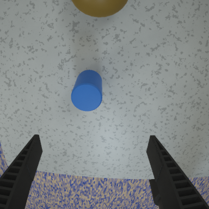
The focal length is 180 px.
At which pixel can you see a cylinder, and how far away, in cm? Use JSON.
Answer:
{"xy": [87, 91], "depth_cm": 20.1}

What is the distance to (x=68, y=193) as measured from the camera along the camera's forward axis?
1.692 m

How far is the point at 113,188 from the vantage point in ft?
5.404

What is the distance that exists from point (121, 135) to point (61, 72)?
0.144 metres

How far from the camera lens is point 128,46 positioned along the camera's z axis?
0.231m

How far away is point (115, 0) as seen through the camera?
153mm

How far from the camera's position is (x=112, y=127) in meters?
0.291

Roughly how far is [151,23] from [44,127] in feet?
0.769

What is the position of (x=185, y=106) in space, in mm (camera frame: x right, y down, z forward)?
(136, 3, 275)

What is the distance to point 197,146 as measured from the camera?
31.8 cm

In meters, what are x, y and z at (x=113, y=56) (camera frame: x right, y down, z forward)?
(0.012, -0.065, 0.238)

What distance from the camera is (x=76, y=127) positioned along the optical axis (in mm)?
291

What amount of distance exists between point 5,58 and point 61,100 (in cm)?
11.0

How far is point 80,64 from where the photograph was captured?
0.795 ft

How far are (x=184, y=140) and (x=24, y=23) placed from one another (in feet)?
1.095
